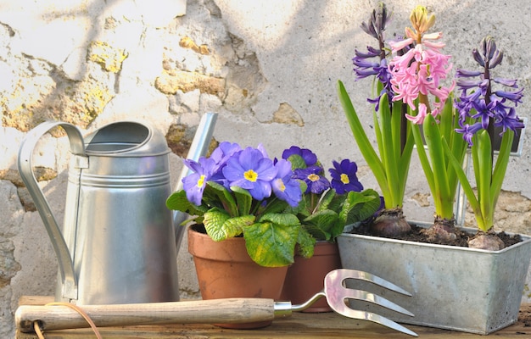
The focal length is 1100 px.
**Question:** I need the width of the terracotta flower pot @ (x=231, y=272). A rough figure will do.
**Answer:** 10 cm

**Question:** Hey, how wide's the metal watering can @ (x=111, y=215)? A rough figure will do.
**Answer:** 13 cm

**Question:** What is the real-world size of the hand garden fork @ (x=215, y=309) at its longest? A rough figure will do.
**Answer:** 35 cm

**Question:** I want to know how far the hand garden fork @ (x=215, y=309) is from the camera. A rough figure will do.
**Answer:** 99 cm

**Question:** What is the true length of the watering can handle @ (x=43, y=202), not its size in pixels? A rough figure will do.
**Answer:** 16 cm

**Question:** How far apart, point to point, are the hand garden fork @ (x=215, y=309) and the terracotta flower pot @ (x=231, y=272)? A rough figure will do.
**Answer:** 5 cm

